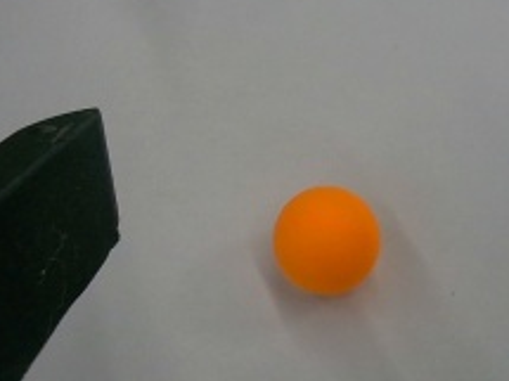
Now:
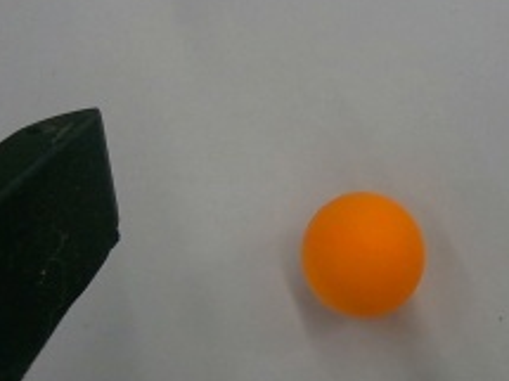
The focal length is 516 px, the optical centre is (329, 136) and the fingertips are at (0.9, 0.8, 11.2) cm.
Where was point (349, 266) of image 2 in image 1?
[314, 246]
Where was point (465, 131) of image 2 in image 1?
[412, 142]
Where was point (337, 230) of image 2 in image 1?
[302, 218]
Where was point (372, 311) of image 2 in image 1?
[338, 287]
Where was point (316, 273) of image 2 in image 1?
[285, 259]
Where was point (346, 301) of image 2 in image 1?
[314, 280]
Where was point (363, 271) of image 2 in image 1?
[326, 250]
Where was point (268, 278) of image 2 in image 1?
[244, 273]
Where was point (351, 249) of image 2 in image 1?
[315, 232]
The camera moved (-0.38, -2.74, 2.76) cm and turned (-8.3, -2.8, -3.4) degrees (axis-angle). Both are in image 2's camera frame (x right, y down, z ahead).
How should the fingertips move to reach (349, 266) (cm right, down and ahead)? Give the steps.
In image 1: (314, 246)
Lens distortion: small
With the camera's turn undone = (314, 246) rotated by (8.3, 2.8, 3.4) degrees = (335, 169)
Disparity in y = 169 - 266 = -97 px
Pixels from centre = 169 - 136 = 33 px
Depth = (focal length × move down - pixels from centre × move ahead) / disparity = (516 × (-2.74) - 33 × 2.76) / (-97) = (-1413.84 - 91.08) / (-97) = -1504.92 / (-97) = 15.5 cm
Right of the camera = (x - centre x) × depth / focal length = (349 - 329) × 15.5 / 516 = 0.6 cm
Down from the camera = (y - centre y) × depth / focal length = (266 - 136) × 15.5 / 516 = 3.9 cm
Offset = (right, down, depth) - fingertips = (0.6, 3.9, 15.5) - (0.9, 0.8, 11.2) = (-0.3, 3.1, 4.3) cm
Would the fingertips close on that exact spot? no
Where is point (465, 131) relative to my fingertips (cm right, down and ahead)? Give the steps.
In image 1: (412, 142)
Lens distortion: small
With the camera's turn undone = (412, 142) rotated by (8.3, 2.8, 3.4) degrees = (441, 72)
Disparity in y = 72 - 131 = -59 px
Pixels from centre = 72 - 136 = -64 px
Depth = (focal length × move down - pixels from centre × move ahead) / disparity = (516 × (-2.74) - (-64) × 2.76) / (-59) = (-1413.84 - (-176.64)) / (-59) = -1237.2 / (-59) = 21.0 cm
Right of the camera = (x - centre x) × depth / focal length = (465 - 329) × 21.0 / 516 = 5.5 cm
Down from the camera = (y - centre y) × depth / focal length = (131 - 136) × 21.0 / 516 = -0.2 cm
Offset = (right, down, depth) - fingertips = (5.5, -0.2, 21.0) - (0.9, 0.8, 11.2) = (4.6, -1.0, 9.8) cm
Would the fingertips close on that exact spot? no
